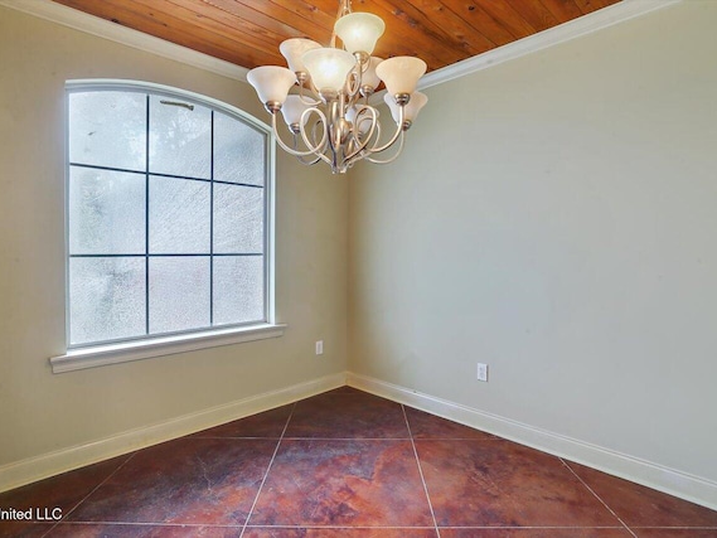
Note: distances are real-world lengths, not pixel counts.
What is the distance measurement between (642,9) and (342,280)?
2517 millimetres

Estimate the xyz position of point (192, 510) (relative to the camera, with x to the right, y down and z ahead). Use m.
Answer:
(-0.74, 1.08, 1.79)

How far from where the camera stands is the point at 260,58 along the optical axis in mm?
2589

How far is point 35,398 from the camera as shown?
2.02m

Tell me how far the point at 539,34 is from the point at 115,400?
3179mm

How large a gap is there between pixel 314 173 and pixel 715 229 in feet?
8.04

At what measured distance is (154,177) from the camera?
246cm

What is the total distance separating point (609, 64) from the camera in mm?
2093

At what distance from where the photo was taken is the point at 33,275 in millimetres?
2009

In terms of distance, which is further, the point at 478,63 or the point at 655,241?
the point at 478,63

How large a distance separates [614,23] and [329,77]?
5.49ft

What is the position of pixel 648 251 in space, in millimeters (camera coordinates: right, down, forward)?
(1436, -87, 1998)

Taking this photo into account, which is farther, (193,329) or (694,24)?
(193,329)

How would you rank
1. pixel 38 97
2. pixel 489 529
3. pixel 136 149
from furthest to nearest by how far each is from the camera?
pixel 136 149
pixel 38 97
pixel 489 529

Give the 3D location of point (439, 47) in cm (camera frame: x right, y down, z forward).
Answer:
(48, -133, 241)

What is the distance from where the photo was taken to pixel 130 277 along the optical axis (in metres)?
2.39

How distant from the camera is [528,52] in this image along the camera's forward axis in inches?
93.2

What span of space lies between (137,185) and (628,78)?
2.75 m

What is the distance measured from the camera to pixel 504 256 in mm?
2501

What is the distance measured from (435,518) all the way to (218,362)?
166 centimetres

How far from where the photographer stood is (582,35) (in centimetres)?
217

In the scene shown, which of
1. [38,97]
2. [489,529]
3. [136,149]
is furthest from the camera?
[136,149]
